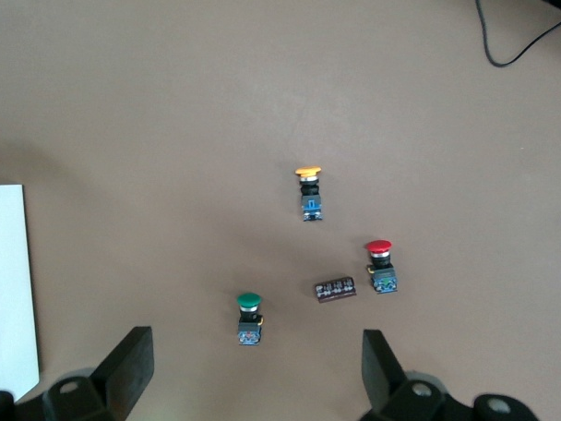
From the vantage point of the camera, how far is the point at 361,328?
591 mm

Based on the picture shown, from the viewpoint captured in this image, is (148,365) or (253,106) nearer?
(148,365)

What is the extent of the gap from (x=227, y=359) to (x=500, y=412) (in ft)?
1.90

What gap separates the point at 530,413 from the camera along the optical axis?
9.3 cm

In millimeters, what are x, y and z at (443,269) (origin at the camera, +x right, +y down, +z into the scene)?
(263, 94, 571)

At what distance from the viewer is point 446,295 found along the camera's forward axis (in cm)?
57.6

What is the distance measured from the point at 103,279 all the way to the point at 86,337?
11.2 cm

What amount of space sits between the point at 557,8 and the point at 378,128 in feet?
1.01

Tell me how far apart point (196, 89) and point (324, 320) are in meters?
0.43

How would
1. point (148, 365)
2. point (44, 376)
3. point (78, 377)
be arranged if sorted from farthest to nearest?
1. point (44, 376)
2. point (148, 365)
3. point (78, 377)

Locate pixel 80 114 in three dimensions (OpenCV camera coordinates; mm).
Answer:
(-324, -157, 577)

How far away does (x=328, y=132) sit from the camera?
1.826 feet

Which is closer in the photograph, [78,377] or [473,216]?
[78,377]

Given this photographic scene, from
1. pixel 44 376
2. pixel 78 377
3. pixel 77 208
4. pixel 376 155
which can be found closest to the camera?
pixel 78 377

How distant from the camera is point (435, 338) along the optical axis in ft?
1.92

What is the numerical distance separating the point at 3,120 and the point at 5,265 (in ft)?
0.78

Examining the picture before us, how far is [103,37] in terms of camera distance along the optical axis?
0.56 metres

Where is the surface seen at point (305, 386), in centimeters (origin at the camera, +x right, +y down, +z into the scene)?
(4.4, 30.1, 61.0)

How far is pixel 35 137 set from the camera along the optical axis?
586mm

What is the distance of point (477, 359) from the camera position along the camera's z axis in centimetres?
58.4

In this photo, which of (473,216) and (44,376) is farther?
(44,376)

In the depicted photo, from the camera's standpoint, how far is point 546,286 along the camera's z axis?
0.56 metres

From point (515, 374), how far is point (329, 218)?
40.4 centimetres
